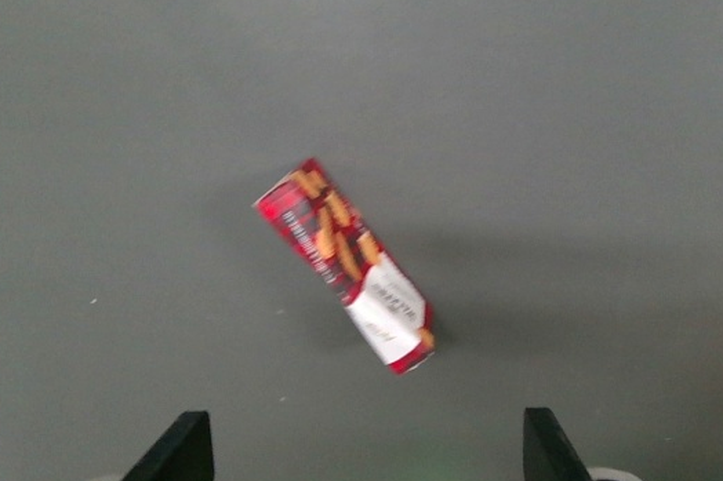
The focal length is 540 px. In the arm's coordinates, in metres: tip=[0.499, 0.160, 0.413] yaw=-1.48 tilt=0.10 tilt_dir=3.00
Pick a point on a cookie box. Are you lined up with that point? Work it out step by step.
Cookie box: pixel (345, 266)
Where the gripper would land: (397, 190)
Gap right in the image: about -0.046 m
Gap up in the image: about -0.057 m
Image right, in the arm's axes = (cos(yaw), sin(yaw)) = (cos(-1.48), sin(-1.48)) = (0.091, -0.996)
Image up, in the arm's axes = (-sin(yaw), cos(yaw)) = (0.996, 0.091)
Move = gap right * image right + gap up * image up = -0.046 * (0.091, -0.996) + (-0.057) * (0.996, 0.091) = (-0.061, 0.041) m
New position = tip + move = (0.499, 0.160) + (-0.061, 0.041) = (0.438, 0.201) m
Distance to move = sqrt((-0.061)^2 + 0.041^2) = 0.073 m
Lined up (within 0.02 m)? 0.073 >= 0.02, so no
